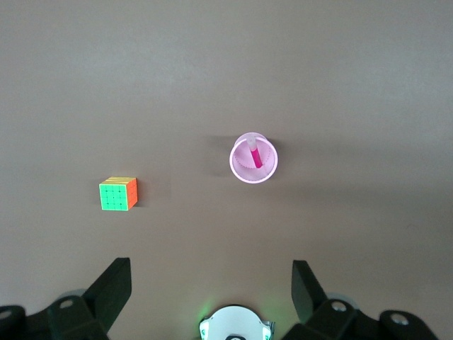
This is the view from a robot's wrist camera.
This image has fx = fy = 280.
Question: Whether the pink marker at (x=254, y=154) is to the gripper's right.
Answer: Yes

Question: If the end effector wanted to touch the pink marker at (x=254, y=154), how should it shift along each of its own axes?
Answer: 2.4 inches right / 2.5 inches up / 15.1 inches forward

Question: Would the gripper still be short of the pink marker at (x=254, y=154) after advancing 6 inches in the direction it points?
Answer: Yes

